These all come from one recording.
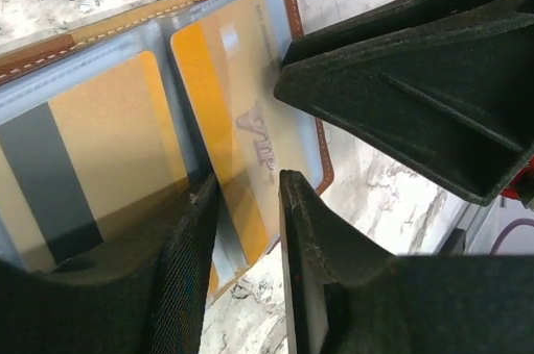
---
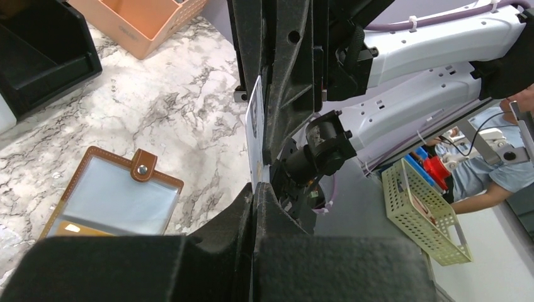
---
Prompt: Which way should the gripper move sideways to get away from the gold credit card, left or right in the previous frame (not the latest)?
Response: right

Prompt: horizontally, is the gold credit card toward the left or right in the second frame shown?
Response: left

